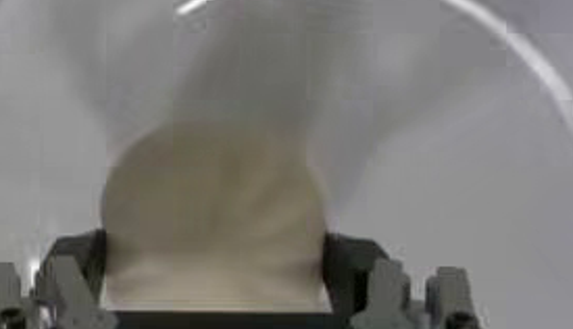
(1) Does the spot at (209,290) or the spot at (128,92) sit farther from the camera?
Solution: spot at (128,92)
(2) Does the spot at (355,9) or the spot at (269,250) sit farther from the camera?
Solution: spot at (355,9)
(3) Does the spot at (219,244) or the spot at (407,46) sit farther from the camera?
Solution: spot at (407,46)
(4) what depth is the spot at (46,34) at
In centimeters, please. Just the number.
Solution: 24.5
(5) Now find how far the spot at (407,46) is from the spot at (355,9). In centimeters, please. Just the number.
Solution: 2.5
